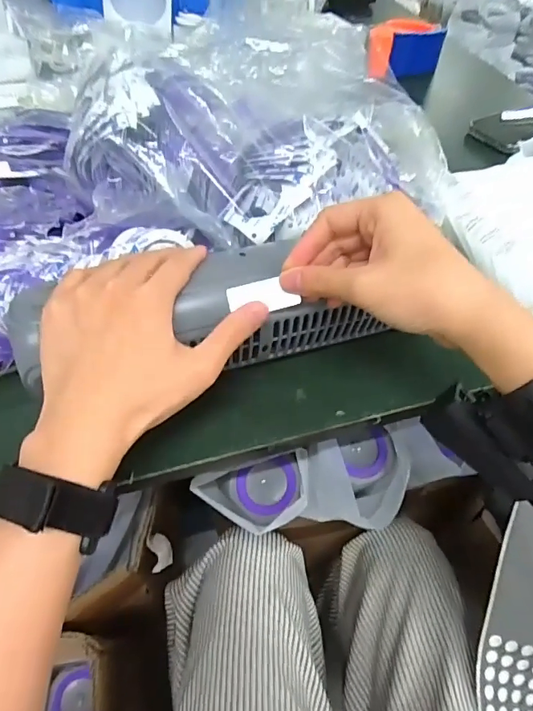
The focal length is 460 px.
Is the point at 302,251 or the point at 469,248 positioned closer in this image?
the point at 302,251

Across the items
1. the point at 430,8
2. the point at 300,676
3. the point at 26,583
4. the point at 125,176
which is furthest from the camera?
the point at 430,8

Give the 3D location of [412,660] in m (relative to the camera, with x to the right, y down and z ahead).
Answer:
(0.134, 0.281, 0.419)

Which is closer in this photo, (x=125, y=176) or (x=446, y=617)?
(x=125, y=176)

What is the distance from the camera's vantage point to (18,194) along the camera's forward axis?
0.40 metres

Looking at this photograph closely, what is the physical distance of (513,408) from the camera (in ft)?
0.74

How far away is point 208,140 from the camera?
37.5 centimetres

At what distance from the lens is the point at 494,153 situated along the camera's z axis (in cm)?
59.6

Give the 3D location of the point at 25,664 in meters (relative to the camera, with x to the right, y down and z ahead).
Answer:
(-0.102, 0.131, 0.193)

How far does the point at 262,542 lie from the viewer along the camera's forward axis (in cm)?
47.2

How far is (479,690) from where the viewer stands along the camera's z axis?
386 millimetres

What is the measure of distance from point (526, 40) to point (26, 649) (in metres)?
1.52

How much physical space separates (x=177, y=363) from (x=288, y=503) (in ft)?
0.86

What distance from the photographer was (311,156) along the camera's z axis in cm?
38.1

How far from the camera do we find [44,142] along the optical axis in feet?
1.51

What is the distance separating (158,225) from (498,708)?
0.49 m

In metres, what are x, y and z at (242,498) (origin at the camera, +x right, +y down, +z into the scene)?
(-0.024, 0.143, 0.456)

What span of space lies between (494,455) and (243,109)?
38.1 cm

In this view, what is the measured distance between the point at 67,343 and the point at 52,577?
0.381 ft

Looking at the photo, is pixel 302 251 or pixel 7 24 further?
pixel 7 24

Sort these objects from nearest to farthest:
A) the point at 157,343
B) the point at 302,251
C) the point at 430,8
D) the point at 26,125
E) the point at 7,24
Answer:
the point at 157,343 < the point at 302,251 < the point at 26,125 < the point at 7,24 < the point at 430,8

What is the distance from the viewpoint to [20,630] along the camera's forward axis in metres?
0.19

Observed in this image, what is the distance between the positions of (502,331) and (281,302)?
0.13 meters
